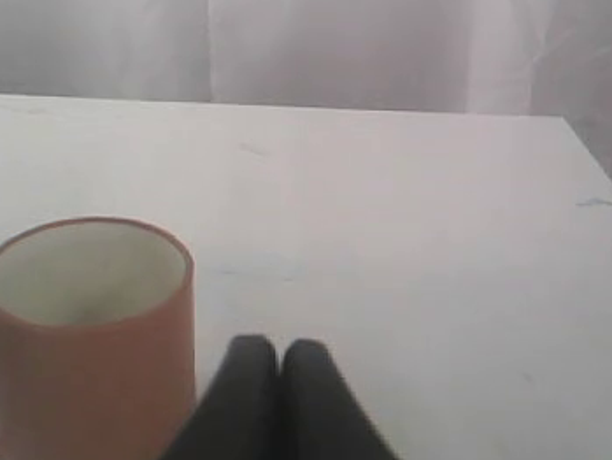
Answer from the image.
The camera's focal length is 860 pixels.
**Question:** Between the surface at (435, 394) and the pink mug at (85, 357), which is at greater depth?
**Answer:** Ranking the surface at (435, 394) and the pink mug at (85, 357) by depth, the farther comes out as the surface at (435, 394).

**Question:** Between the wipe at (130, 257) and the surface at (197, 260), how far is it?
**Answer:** I don't see any wipe in this image.

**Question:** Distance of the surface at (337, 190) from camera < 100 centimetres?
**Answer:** yes

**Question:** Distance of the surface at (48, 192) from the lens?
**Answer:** The surface at (48, 192) lies at roughly 57.7 centimetres from the camera.

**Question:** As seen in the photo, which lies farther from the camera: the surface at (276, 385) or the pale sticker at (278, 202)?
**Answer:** This photo doesn't show any pale sticker.

